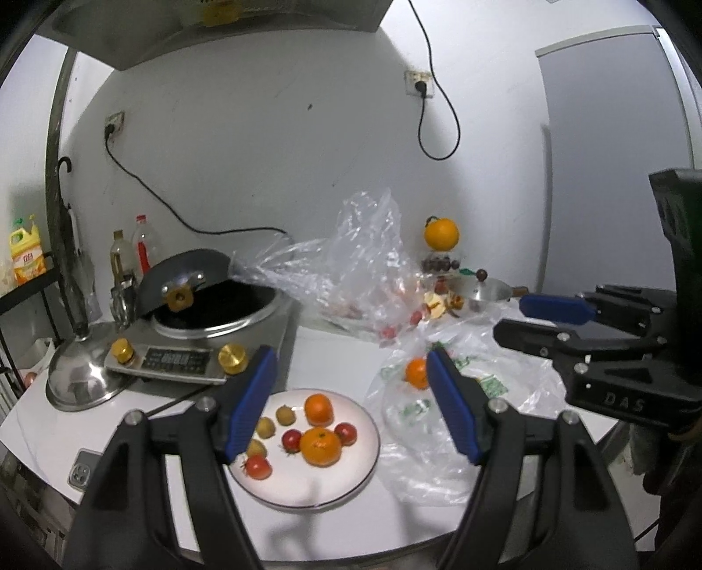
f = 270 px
How much deeper does point (x=237, y=239) sit in the image than point (x=359, y=471)? In centimetres, please. Round it. Roughly 48cm farther from the camera.
Need the camera-distance difference: point (x=517, y=103) minus point (x=458, y=409). In centimetres, please. Round it. My estimate is 61cm.
Point (x=299, y=439) and point (x=320, y=159): which one is nearer to the camera? Going with point (x=299, y=439).
Give me the depth of point (x=429, y=265). In centimetres, please. Round it. Roughly 72cm.
What's the distance between point (x=429, y=265) and point (x=517, y=103)? In centimetres, please. Round it. Close to 75cm.
Tell me how far it is between point (x=458, y=409) and point (x=359, y=471). In centimetres, please. Round it. Around 22cm, point to point.
